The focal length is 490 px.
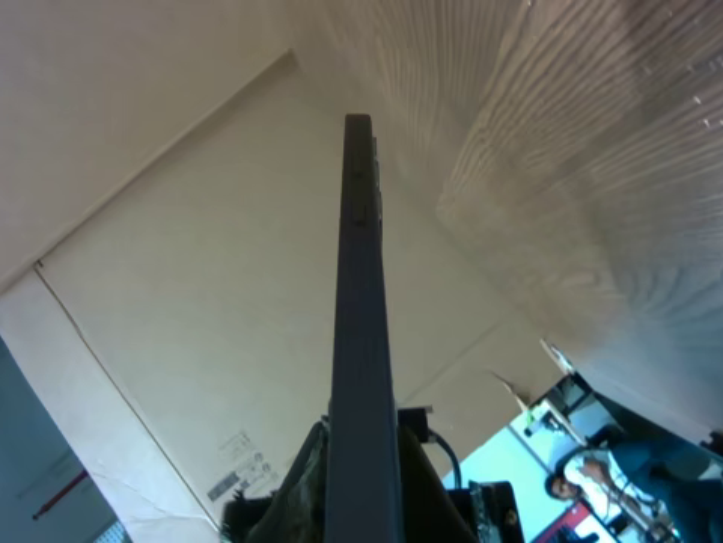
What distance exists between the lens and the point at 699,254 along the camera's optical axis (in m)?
0.256

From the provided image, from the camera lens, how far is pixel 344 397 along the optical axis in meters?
0.070

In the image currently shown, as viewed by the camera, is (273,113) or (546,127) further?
(273,113)

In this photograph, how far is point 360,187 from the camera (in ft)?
0.373

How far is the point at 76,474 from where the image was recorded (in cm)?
281.1

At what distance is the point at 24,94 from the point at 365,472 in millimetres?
699

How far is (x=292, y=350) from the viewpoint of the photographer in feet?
3.124

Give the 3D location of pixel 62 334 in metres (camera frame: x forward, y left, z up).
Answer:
(1.003, 0.603, -0.126)

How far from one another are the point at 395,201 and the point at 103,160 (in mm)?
512

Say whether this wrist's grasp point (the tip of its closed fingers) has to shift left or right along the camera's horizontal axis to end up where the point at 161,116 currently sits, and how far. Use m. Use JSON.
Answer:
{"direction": "left", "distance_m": 0.336}

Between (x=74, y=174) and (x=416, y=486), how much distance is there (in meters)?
0.898

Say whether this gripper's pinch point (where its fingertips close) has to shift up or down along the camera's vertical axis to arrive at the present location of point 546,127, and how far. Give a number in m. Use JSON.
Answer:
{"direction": "up", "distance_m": 0.123}

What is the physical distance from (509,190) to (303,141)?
23.74 inches

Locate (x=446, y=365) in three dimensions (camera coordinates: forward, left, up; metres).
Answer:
(0.932, -0.164, -0.180)

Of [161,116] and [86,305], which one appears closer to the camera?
[161,116]

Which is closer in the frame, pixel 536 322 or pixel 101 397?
pixel 536 322

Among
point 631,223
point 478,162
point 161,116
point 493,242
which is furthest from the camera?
point 161,116

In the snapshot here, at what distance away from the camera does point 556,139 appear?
0.973ft

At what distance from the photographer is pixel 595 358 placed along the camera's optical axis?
639mm

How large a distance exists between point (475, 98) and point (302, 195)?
25.03 inches

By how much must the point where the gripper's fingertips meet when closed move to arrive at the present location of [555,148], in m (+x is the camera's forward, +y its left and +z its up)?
(0.212, -0.121, 0.113)

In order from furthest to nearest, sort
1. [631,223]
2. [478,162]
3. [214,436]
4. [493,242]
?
[214,436]
[493,242]
[478,162]
[631,223]

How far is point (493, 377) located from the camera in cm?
92.7

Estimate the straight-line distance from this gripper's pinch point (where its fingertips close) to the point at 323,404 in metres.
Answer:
0.879

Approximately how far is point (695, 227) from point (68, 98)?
70.9 cm

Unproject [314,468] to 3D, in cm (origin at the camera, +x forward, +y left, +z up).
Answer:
(7.2, 0.7, -2.9)

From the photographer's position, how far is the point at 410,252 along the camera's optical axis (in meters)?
0.937
